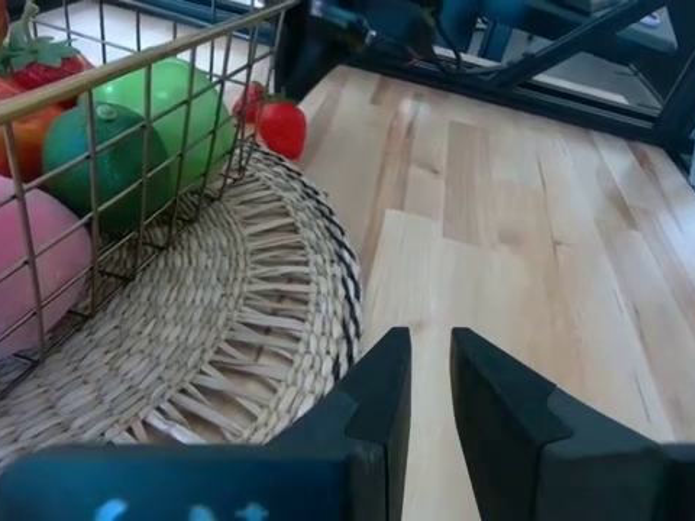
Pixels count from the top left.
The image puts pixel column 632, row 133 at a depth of 55 cm.
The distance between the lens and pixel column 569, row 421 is 6 cm.
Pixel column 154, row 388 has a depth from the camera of 21 cm.
